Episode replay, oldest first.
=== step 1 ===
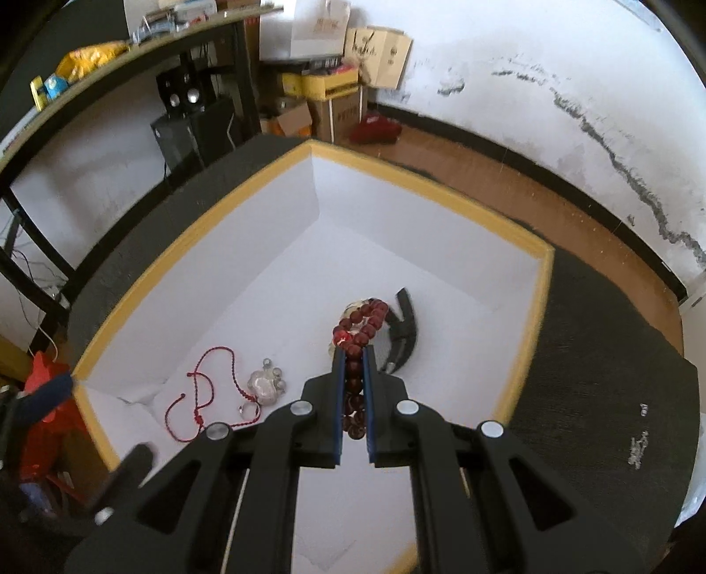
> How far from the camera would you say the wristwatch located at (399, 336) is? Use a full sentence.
The camera sees the wristwatch located at (399, 336) at a depth of 22.0 centimeters.
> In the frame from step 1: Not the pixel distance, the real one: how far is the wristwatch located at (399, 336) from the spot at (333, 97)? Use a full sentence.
The wristwatch located at (399, 336) and the spot at (333, 97) sit about 114.9 centimeters from each other.
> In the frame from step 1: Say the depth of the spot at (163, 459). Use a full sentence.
The estimated depth of the spot at (163, 459) from the camera is 16.9 centimeters.
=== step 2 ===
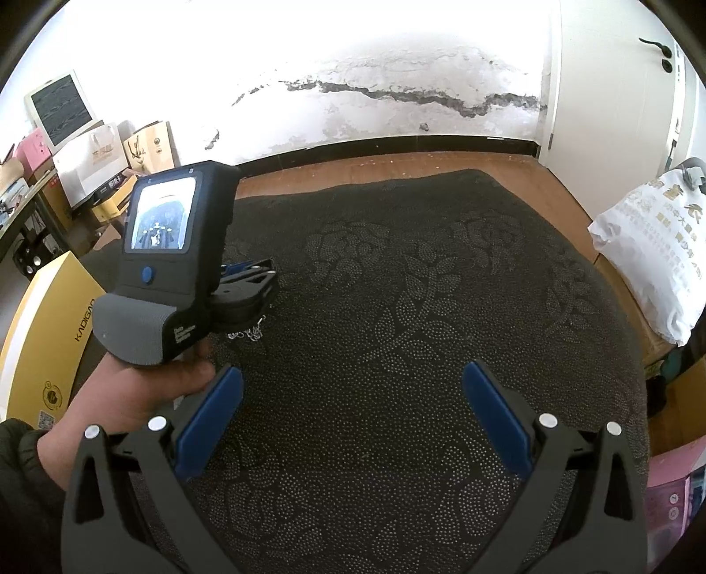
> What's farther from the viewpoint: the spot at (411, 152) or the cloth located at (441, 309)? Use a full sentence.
Of the spot at (411, 152) and the cloth located at (441, 309), the more remote from the camera is the spot at (411, 152).
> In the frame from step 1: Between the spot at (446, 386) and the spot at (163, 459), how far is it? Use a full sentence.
A string stretched from the spot at (163, 459) to the spot at (446, 386) would measure 27.9 centimeters.
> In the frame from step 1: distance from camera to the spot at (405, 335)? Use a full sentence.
The photo places the spot at (405, 335) at a depth of 21.7 centimeters.
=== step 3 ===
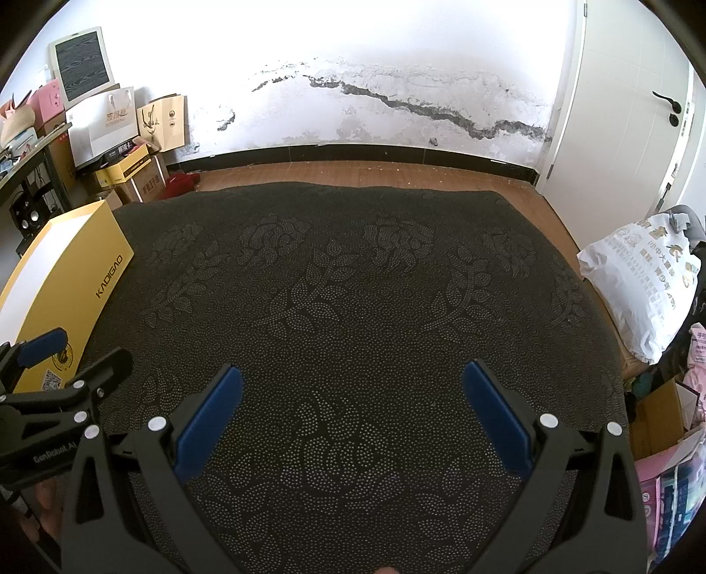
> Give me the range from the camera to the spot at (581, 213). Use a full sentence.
In camera coordinates, the spot at (581, 213) has a depth of 100.3 centimeters.
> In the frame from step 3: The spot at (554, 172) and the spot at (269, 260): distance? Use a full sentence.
As the crow flies, the spot at (554, 172) to the spot at (269, 260) is 170.3 centimeters.
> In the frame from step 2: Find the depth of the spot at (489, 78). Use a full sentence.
The camera's distance to the spot at (489, 78) comes out to 98.7 centimeters.
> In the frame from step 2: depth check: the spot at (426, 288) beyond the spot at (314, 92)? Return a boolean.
False
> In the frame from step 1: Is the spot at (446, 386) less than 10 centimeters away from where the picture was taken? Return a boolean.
False
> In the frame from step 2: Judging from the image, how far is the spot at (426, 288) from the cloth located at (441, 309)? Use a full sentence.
The Euclidean distance from the spot at (426, 288) to the cloth located at (441, 309) measures 2.5 centimeters.
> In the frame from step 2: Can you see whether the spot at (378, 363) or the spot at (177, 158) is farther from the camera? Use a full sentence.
Of the pair the spot at (378, 363) and the spot at (177, 158), the one farther out is the spot at (177, 158).
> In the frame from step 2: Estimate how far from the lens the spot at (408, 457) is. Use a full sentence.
The camera is separated from the spot at (408, 457) by 15.3 centimeters.
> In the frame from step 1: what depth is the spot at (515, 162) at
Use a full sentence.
Seen from the camera, the spot at (515, 162) lies at a depth of 114.4 centimeters.
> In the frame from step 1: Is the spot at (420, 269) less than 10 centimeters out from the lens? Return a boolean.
False
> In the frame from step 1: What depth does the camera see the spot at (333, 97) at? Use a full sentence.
Seen from the camera, the spot at (333, 97) lies at a depth of 95.9 centimeters.
